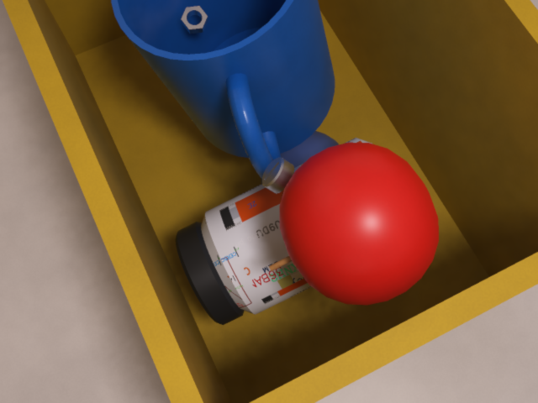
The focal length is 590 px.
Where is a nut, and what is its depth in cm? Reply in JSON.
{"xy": [191, 13], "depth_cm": 33.1}
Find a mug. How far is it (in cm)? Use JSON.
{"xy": [259, 62], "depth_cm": 26.0}
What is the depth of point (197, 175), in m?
0.404
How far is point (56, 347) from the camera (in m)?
0.369
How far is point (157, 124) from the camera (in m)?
0.417
